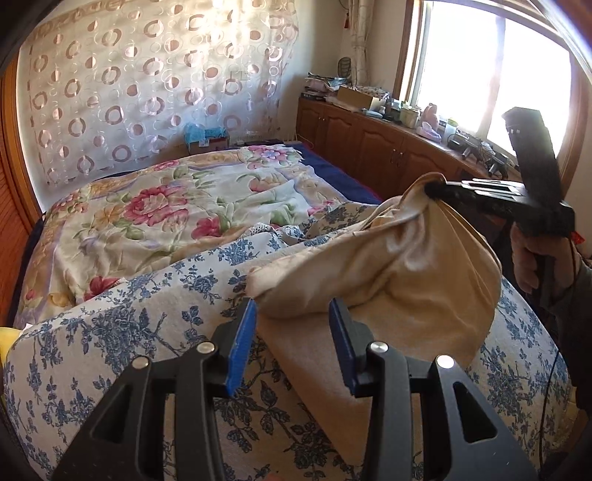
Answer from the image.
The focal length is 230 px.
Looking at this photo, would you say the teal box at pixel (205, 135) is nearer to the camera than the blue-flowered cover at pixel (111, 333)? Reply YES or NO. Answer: NO
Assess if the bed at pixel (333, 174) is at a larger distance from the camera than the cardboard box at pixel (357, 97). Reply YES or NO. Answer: NO
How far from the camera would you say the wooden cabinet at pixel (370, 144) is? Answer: 1381 mm
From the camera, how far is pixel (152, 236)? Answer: 599 mm
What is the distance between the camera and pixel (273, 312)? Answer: 157 mm
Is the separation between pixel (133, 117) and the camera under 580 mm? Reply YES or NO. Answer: NO
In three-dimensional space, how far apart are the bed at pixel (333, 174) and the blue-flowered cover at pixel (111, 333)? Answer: 1052 mm
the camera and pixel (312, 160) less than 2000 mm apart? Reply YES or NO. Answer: YES
